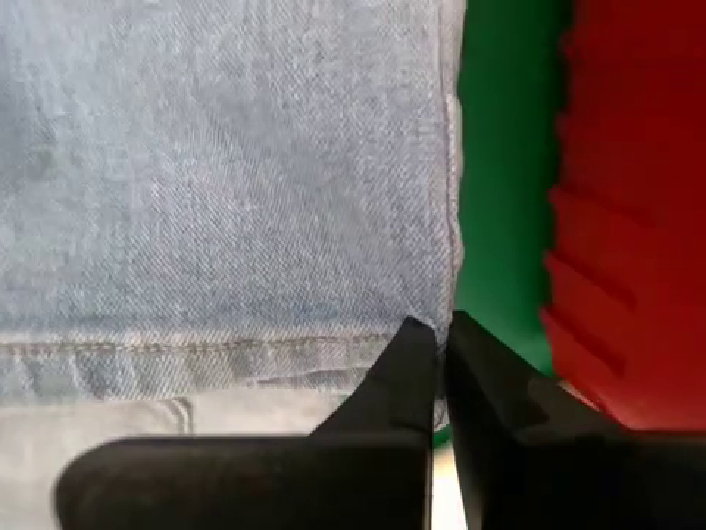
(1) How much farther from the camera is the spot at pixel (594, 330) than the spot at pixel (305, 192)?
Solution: about 2.6 inches
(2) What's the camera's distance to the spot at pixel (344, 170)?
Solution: about 5.0 inches
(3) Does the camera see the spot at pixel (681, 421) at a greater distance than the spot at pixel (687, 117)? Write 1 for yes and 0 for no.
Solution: 1
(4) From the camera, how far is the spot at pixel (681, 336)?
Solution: about 5.9 inches
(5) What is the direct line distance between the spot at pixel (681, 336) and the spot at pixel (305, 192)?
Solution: about 5.1 inches
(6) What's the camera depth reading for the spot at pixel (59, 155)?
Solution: about 5.3 inches
